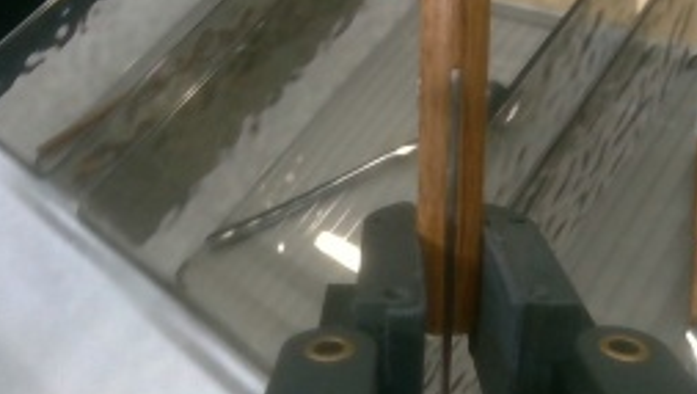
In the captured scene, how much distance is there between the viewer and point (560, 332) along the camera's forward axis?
72 mm

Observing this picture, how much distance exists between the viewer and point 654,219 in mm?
262

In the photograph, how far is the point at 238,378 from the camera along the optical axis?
296mm

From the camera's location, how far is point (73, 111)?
46.6cm

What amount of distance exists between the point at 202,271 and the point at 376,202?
0.10 m

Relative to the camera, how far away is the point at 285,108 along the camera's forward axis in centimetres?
36.2

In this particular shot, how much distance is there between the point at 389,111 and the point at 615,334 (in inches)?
11.72

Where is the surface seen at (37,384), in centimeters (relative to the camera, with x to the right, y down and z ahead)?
(-17.1, 10.4, 34.0)

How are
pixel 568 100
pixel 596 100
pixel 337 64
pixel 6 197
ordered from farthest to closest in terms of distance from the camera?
1. pixel 6 197
2. pixel 337 64
3. pixel 568 100
4. pixel 596 100

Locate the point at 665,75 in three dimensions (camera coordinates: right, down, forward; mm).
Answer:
(154, -59, 281)

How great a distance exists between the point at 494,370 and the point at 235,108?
10.91 inches

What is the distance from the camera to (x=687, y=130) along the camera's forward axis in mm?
282

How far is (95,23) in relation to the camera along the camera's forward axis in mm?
451

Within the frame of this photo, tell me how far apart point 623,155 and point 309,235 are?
165 mm

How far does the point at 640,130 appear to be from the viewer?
0.921ft

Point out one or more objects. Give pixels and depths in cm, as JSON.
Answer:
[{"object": "knife", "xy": [455, 86], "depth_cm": 8.3}]

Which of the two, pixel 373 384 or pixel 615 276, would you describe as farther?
pixel 615 276

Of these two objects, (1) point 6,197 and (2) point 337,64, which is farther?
(1) point 6,197
